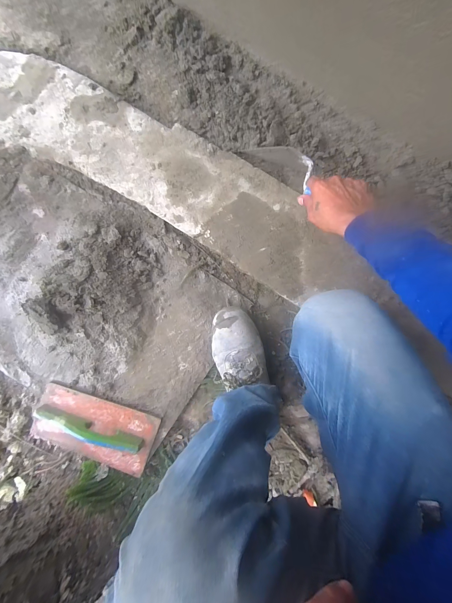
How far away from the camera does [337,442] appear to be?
1.182 ft

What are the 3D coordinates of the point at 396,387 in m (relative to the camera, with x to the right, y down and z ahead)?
(0.223, 0.112, 0.350)

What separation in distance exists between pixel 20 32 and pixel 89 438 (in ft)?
3.10

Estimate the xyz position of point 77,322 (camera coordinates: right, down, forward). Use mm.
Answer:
(-353, 50, 637)

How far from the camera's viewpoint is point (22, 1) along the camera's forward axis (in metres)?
0.61

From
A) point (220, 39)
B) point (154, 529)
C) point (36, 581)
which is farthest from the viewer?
point (220, 39)

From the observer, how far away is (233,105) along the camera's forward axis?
54.6cm

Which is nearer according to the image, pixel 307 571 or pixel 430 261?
pixel 307 571

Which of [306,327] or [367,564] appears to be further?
[306,327]

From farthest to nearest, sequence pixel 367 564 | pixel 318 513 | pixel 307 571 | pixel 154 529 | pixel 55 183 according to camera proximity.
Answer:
pixel 55 183, pixel 318 513, pixel 367 564, pixel 307 571, pixel 154 529

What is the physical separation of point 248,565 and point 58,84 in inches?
33.39

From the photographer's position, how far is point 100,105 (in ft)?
1.87

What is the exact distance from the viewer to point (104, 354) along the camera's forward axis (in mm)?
663

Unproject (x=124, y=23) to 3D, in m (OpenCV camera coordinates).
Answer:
(-0.218, -0.600, 0.579)

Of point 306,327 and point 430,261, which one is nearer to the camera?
point 430,261

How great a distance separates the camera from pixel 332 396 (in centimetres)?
37.8

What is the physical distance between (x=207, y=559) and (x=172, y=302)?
50.2cm

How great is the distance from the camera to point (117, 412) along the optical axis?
664 millimetres

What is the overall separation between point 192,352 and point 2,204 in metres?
0.60

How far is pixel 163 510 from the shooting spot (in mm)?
218

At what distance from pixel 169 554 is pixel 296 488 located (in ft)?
1.90

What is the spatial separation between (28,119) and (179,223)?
0.41 m

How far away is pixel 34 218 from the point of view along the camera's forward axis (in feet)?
2.16
